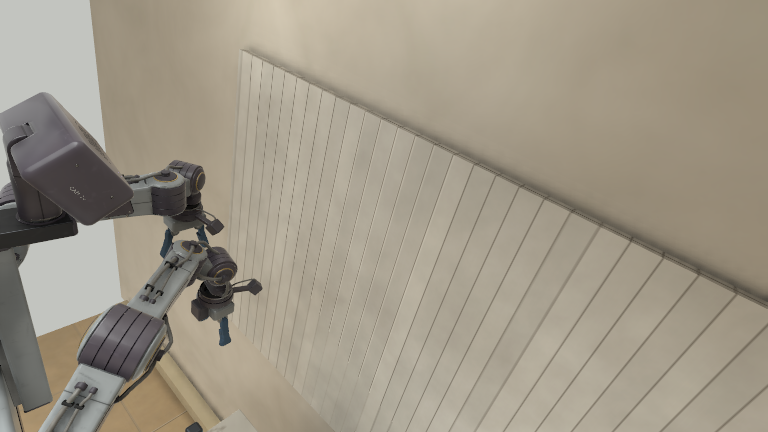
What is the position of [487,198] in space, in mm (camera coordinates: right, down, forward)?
(206, -35, 785)

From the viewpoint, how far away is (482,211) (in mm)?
799

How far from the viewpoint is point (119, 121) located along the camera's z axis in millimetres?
1947

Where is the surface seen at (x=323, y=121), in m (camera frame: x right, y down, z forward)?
(-0.156, -0.244, 1.019)

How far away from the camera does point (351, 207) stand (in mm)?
1033

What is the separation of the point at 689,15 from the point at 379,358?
0.99m

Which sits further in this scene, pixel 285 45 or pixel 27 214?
pixel 285 45

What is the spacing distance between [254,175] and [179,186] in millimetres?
556

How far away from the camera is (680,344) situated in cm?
63.7

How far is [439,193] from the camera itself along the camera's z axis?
85.3 cm

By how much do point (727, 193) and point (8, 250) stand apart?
0.98 meters

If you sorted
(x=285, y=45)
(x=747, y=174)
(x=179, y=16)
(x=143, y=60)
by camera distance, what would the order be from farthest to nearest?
(x=143, y=60)
(x=179, y=16)
(x=285, y=45)
(x=747, y=174)

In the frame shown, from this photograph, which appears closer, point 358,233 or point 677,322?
point 677,322

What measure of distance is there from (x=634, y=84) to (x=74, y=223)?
33.12 inches

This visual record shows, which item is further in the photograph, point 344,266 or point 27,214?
point 344,266

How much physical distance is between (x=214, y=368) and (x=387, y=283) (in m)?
1.41

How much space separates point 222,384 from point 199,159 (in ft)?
3.75

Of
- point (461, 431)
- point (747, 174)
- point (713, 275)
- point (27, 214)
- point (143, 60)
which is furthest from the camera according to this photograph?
point (143, 60)

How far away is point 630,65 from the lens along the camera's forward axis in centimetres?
61.2

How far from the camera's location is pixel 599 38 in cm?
62.8

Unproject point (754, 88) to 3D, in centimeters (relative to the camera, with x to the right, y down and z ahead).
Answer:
(50.1, -17.2, 53.3)

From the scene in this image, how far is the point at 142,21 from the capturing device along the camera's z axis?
1549mm

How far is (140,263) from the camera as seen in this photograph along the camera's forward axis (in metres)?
2.28
